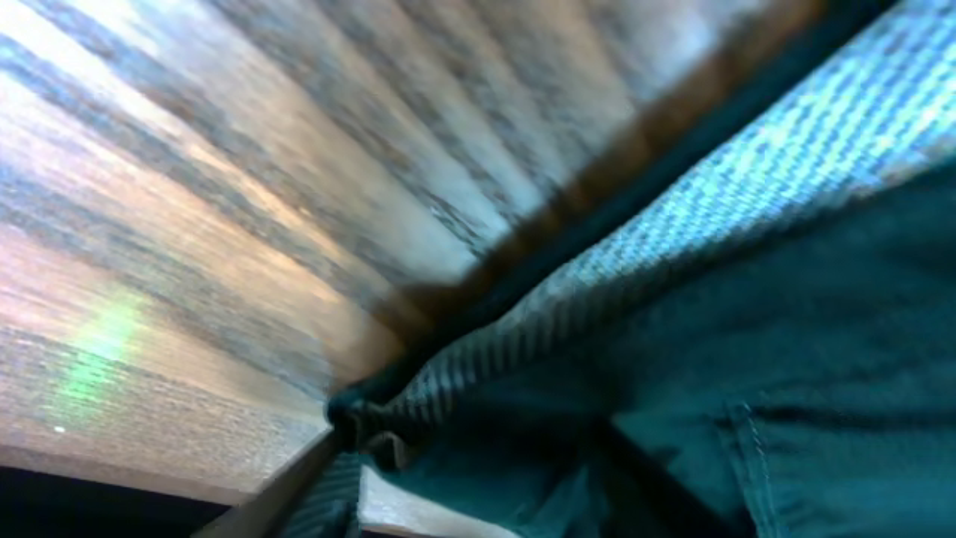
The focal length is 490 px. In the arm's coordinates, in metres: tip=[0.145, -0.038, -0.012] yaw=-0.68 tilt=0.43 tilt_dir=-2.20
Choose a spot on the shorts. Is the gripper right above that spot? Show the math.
Shorts: pixel (717, 344)
Where the gripper would land: (474, 441)
Offset right in the picture ≈ 0.040 m
Offset up in the picture ≈ 0.026 m
Picture right, in the arm's axes = (cos(yaw), sin(yaw)) = (cos(-0.68), sin(-0.68)) = (0.778, -0.629)
Picture up, in the arm's axes = (-sin(yaw), cos(yaw)) = (0.629, 0.778)
Move = offset right * picture right + offset up * picture up = 0.040 * (0.778, -0.629) + 0.026 * (0.629, 0.778) = (0.047, -0.005) m
Target = tip + move = (0.145, -0.038) + (0.047, -0.005) = (0.192, -0.043) m
Distance to move = sqrt(0.047^2 + (-0.005)^2) = 0.047 m
Lined up (within 0.02 m)? 0.047 >= 0.02, so no
